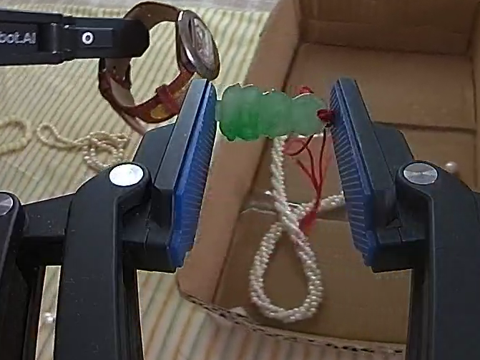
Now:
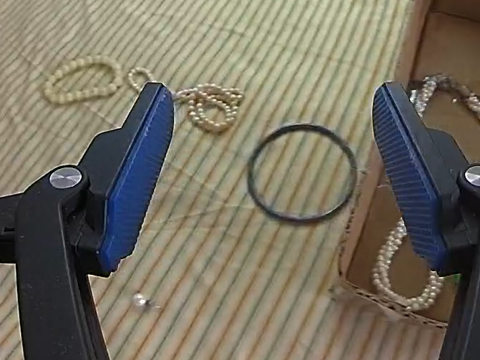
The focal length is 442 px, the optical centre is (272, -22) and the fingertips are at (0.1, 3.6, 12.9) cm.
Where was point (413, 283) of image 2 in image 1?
[293, 295]
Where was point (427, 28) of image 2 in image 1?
[296, 60]
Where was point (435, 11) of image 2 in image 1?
[304, 42]
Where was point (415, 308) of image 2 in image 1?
[297, 318]
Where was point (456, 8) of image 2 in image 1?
[325, 37]
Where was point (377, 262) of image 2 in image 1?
[249, 280]
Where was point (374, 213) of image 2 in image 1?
[239, 236]
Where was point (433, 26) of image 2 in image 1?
[303, 56]
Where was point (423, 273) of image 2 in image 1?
[302, 284]
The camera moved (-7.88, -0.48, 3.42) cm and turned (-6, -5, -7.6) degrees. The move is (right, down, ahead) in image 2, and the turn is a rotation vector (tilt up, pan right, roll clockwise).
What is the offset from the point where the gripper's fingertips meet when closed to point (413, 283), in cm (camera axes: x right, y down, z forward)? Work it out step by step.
Same point in image 1: (293, 295)
Lens distortion: too large to triangulate
Estimated depth ≈ 19.2 cm
Right of the camera ≈ 7.8 cm
Down from the camera ≈ 16.8 cm
Offset = (right, down, depth) − fingertips = (7.8, 16.8, 19.2) − (0.1, 3.6, 12.9) = (7.7, 13.2, 6.3) cm
If I closed now, would that point be between the fingertips? no
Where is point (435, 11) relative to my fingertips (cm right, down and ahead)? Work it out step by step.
Same point in image 1: (304, 42)
Lens distortion: too large to triangulate
Estimated depth ≈ 35.2 cm
Right of the camera ≈ 13.6 cm
Down from the camera ≈ 2.8 cm
Offset = (right, down, depth) − fingertips = (13.6, 2.8, 35.2) − (0.1, 3.6, 12.9) = (13.5, -0.8, 22.3) cm
If I closed now, would that point be between the fingertips? no
